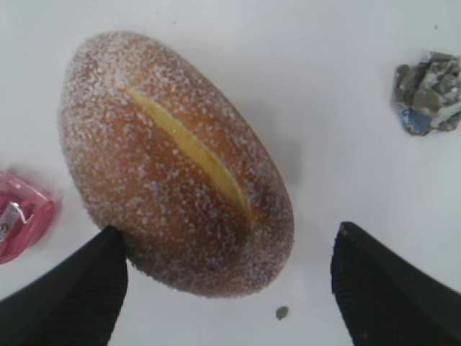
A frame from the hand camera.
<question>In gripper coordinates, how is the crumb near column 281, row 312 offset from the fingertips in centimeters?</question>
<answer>right by 2.7 / down by 7.2 / forward by 3.1</answer>
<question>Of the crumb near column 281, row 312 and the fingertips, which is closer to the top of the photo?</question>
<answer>the fingertips</answer>
